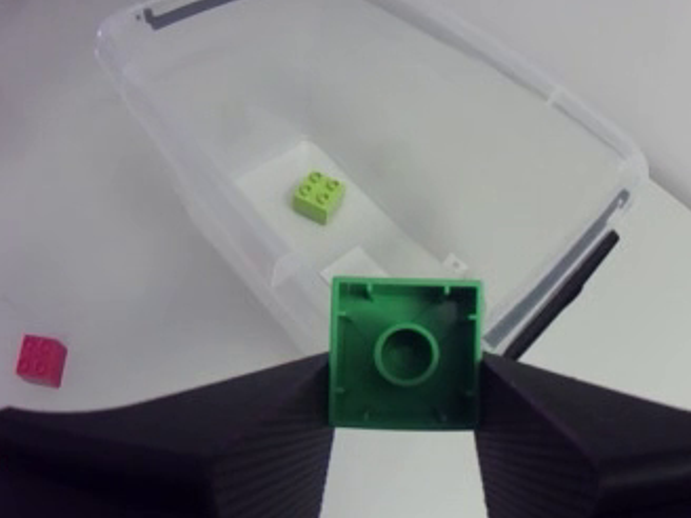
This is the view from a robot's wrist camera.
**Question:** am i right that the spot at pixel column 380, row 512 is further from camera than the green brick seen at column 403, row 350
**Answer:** yes

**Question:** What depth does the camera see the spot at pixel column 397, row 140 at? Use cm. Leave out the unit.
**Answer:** 36.2

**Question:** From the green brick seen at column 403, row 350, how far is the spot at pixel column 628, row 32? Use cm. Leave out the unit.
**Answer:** 47.1

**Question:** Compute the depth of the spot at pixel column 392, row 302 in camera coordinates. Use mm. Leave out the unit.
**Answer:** 102

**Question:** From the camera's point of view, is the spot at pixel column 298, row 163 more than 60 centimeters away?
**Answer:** no

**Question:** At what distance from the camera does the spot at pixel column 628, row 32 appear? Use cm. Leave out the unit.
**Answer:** 38.8

